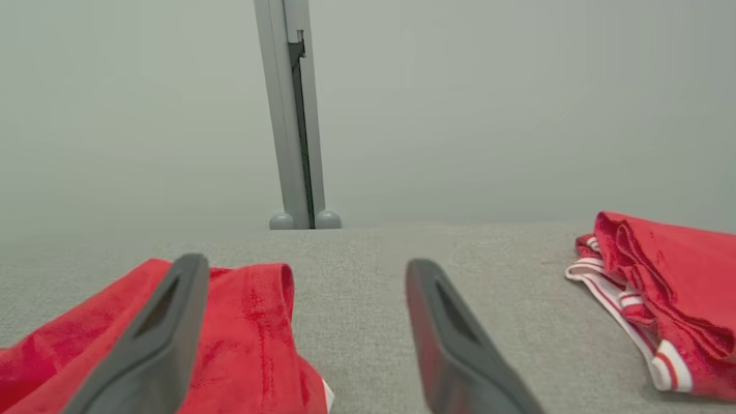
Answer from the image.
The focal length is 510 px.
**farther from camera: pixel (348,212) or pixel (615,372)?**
Pixel (348,212)

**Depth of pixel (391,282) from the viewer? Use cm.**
About 37.5 cm

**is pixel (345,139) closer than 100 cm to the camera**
Yep

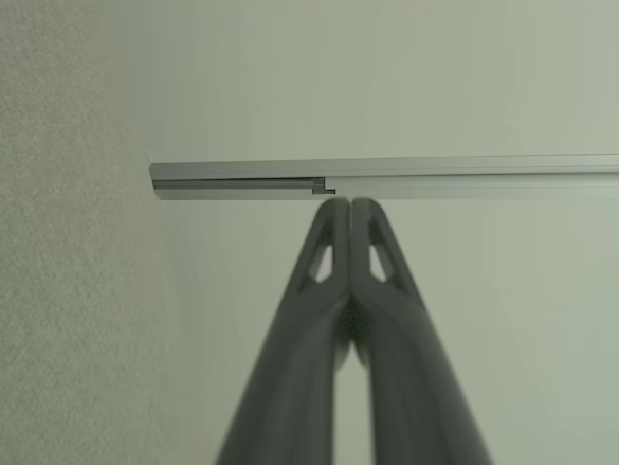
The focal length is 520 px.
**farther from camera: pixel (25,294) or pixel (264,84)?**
Pixel (264,84)

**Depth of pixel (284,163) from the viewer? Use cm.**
About 74.9 cm

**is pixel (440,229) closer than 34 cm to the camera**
Nope

